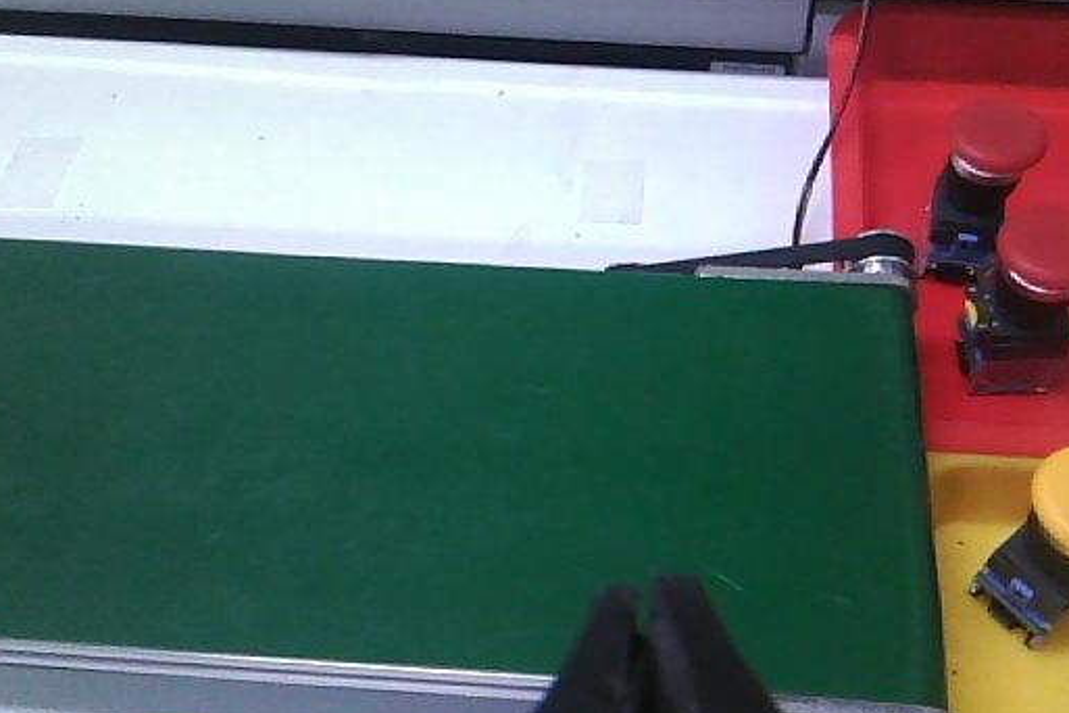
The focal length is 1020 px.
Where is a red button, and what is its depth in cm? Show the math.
Location: (999, 136)
Edge pixels: (951, 137), (1047, 137)
Apparent size = 1047 - 951 = 96 px
True size: about 3.6 cm
Distance from the camera = focal length * true size / apparent size = 1020 * 3.6 / 96 = 38.2 cm
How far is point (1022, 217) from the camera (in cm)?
37.0
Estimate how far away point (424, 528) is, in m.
0.316
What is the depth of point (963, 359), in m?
0.419
